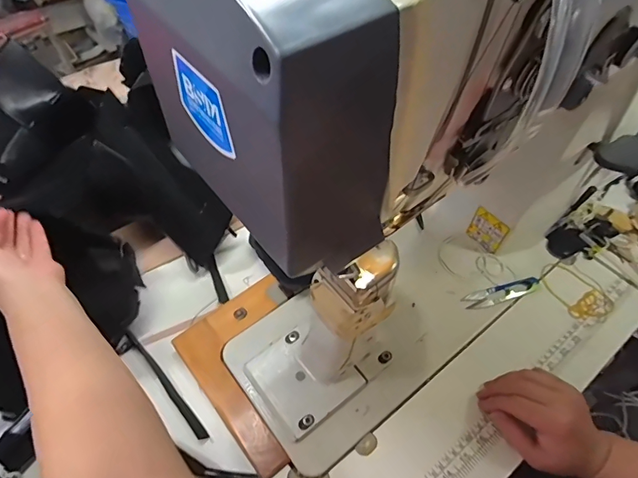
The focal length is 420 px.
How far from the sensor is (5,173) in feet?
1.879

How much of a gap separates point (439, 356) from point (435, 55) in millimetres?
401

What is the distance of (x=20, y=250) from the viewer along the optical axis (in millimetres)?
442

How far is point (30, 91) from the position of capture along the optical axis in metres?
0.583

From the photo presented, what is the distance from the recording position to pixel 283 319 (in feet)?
1.681

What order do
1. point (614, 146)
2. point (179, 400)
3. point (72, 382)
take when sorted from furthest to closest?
point (179, 400), point (614, 146), point (72, 382)

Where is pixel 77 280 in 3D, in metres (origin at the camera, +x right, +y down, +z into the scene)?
(-0.286, 0.050, 0.496)

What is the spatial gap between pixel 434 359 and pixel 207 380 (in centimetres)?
25.9

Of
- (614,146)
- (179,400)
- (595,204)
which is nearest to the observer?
(614,146)

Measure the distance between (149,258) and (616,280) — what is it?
2.145 feet

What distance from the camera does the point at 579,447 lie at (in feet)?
1.273

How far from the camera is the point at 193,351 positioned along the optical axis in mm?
491

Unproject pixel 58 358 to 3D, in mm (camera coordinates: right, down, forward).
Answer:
(-210, 97, 337)

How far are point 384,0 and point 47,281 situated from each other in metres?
0.386

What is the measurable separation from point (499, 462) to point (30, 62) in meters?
0.765

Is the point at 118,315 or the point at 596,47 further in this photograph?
the point at 118,315

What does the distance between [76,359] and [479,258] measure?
1.575 feet

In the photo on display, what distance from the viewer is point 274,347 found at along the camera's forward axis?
0.486m

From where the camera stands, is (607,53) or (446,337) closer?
(607,53)

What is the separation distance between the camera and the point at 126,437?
31.2 cm

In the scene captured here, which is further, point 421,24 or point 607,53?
point 607,53

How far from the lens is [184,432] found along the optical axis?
17.45 inches

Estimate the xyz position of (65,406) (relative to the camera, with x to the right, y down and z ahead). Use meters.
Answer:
(-0.189, 0.125, 0.312)
